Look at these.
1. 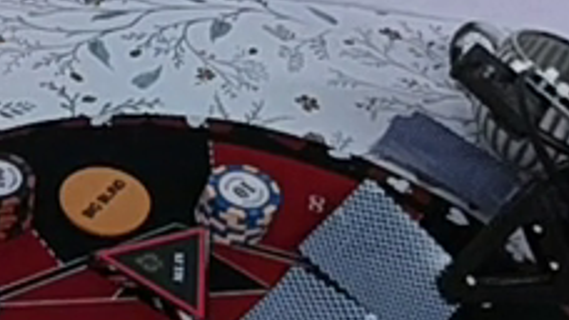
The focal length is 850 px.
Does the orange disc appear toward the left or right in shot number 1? Left.
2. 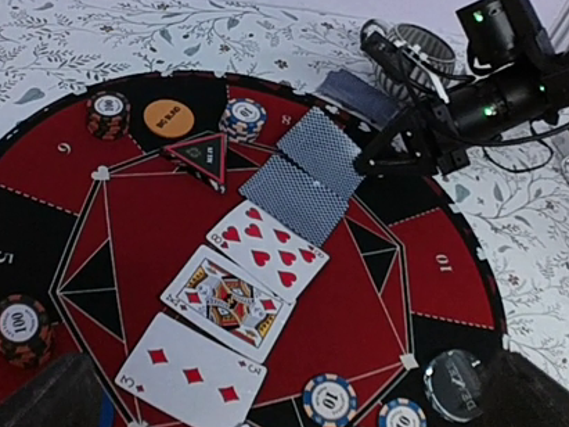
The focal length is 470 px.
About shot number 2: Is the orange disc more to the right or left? Left.
